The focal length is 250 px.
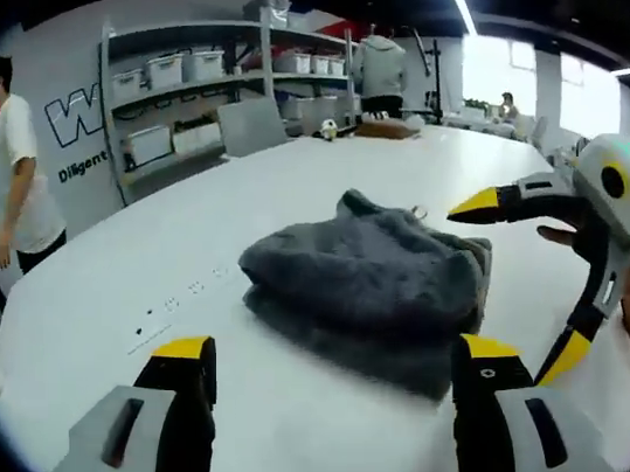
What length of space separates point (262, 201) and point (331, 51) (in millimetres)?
3805

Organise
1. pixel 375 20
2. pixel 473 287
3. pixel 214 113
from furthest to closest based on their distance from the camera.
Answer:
pixel 375 20 → pixel 214 113 → pixel 473 287

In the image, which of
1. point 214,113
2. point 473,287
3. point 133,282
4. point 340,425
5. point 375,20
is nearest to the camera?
point 340,425

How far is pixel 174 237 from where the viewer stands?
0.43m

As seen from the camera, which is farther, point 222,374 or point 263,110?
point 263,110

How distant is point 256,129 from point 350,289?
1.73 m

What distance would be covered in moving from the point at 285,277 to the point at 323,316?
5.0cm

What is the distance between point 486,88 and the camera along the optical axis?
3.52 meters

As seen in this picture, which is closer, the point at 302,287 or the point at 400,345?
the point at 400,345

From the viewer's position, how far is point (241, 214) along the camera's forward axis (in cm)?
48.1

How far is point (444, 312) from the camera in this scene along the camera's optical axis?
0.17 meters

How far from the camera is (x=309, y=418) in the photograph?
15.6 centimetres

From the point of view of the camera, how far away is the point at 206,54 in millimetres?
1470

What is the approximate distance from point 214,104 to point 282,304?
109.89 inches

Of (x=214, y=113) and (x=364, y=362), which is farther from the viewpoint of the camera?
(x=214, y=113)

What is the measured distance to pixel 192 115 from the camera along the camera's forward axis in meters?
2.15

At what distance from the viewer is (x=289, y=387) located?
0.600 feet

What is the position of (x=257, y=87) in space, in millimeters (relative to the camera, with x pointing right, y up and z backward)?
(-715, 1764, -2520)

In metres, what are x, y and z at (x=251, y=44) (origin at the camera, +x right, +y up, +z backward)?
(-0.828, 2.321, -2.298)

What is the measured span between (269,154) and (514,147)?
4.268 ft

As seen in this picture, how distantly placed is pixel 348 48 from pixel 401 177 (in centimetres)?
322.0

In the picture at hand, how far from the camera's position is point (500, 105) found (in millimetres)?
2559

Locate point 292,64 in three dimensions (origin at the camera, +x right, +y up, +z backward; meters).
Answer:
(-0.292, 1.955, -2.346)
